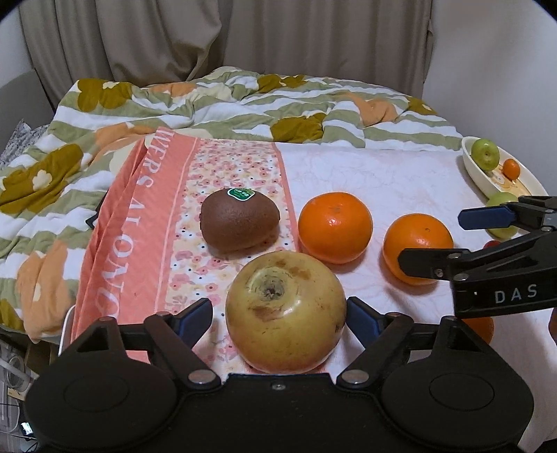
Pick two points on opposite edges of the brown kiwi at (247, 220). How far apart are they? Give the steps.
Actual span: about 6.4 cm
Edge pixels: (199, 223), (280, 218)
Span in the image = sqrt((280 - 199)^2 + (223 - 218)^2) = 81 px
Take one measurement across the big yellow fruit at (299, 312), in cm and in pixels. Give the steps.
Actual span: about 6.2 cm
Edge pixels: (225, 312), (346, 312)
Span in the image = 346 - 225 = 121 px
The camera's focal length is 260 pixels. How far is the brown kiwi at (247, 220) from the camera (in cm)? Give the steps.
Depth = focal length * actual span / span in the image = 260 * 6.4 / 81 = 20.5 cm
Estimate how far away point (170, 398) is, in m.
0.05
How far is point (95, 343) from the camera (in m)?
0.07
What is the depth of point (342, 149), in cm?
32.1
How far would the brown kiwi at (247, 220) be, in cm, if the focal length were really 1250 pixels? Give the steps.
Depth = focal length * actual span / span in the image = 1250 * 6.4 / 81 = 98.8 cm
